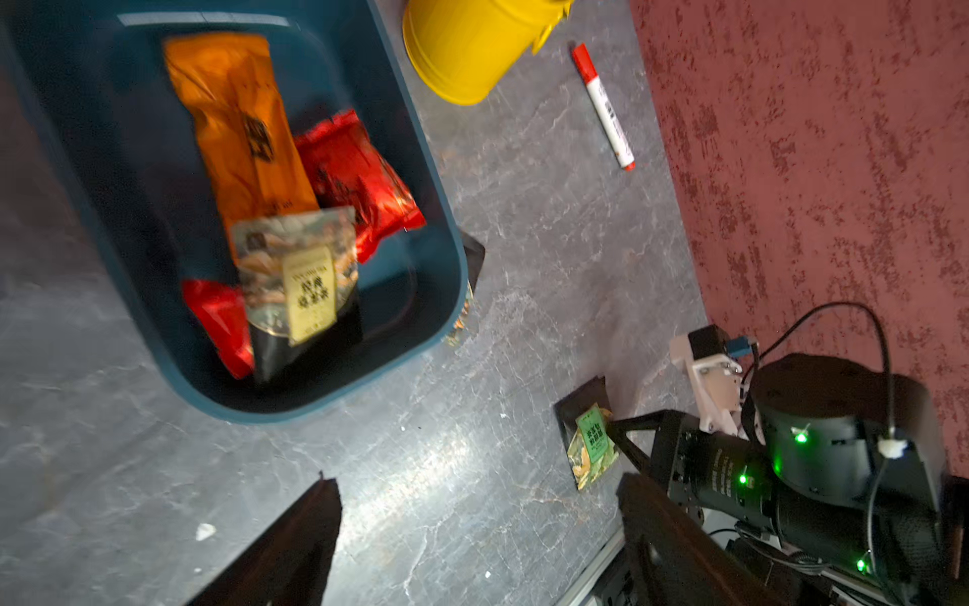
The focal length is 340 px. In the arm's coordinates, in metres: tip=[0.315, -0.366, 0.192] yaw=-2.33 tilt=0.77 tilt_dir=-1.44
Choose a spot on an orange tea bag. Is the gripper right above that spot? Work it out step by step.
Orange tea bag: at (220, 66)
Where the gripper would land: (350, 398)
Gap right in the picture ≈ -0.085 m
Gap up in the picture ≈ 0.187 m
Picture right, in the arm's axes = (cos(yaw), sin(yaw)) = (cos(-2.33), sin(-2.33)) = (-0.688, -0.725)
Picture up, in the arm's axes = (-sin(yaw), cos(yaw)) = (0.725, -0.688)
Move = gap right * picture right + gap up * picture up = -0.085 * (-0.688, -0.725) + 0.187 * (0.725, -0.688) = (0.194, -0.067) m
New position = tip + move = (0.315, -0.366) + (0.194, -0.067) = (0.509, -0.433) m
Length of the move = sqrt(0.194^2 + (-0.067)^2) = 0.205 m
Lined up (within 0.02 m)? 0.205 >= 0.02, so no
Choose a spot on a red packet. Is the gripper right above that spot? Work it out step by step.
Red packet: at (351, 175)
Where the gripper would land: (350, 398)
Gap right in the picture ≈ -0.013 m
Gap up in the picture ≈ 0.138 m
Picture right, in the arm's axes = (cos(yaw), sin(yaw)) = (cos(-2.33), sin(-2.33)) = (-0.688, -0.725)
Picture up, in the arm's axes = (-sin(yaw), cos(yaw)) = (0.725, -0.688)
Move = gap right * picture right + gap up * picture up = -0.013 * (-0.688, -0.725) + 0.138 * (0.725, -0.688) = (0.109, -0.086) m
New position = tip + move = (0.315, -0.366) + (0.109, -0.086) = (0.424, -0.452) m
Length of the move = sqrt(0.109^2 + (-0.086)^2) = 0.139 m
Lined up (within 0.02 m)? 0.139 >= 0.02, so no
